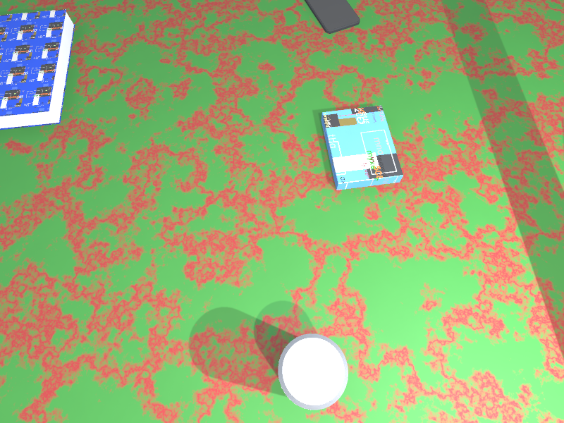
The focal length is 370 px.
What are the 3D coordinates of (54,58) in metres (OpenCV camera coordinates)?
(-0.386, -0.260, 0.627)

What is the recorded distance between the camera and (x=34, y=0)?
2.405ft

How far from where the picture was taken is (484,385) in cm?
44.6

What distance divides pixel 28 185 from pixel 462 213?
0.65m

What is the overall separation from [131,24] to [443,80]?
1.917 ft

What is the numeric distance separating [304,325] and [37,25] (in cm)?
69.3

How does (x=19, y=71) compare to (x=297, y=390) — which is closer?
(x=297, y=390)

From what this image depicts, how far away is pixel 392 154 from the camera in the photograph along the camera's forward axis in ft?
1.82

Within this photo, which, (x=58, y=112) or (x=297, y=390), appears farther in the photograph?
(x=58, y=112)

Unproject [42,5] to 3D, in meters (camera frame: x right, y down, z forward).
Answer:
(-0.471, -0.404, 0.726)

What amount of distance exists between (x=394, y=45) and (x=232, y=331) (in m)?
0.57

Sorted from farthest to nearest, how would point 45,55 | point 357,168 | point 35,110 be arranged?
1. point 45,55
2. point 35,110
3. point 357,168

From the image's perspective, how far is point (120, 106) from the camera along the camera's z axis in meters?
0.62

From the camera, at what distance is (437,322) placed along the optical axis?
0.48m

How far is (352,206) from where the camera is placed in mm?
544

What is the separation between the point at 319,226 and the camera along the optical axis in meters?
0.53

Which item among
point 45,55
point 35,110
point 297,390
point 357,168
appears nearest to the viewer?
point 297,390

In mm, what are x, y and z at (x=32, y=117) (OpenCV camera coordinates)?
(-400, -151, 593)

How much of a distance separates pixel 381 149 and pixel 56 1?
2.299 ft

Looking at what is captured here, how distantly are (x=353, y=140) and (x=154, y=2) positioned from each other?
498 millimetres

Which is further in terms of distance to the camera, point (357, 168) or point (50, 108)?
point (50, 108)

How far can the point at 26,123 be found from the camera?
60.3cm

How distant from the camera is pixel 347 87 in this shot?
0.64 m
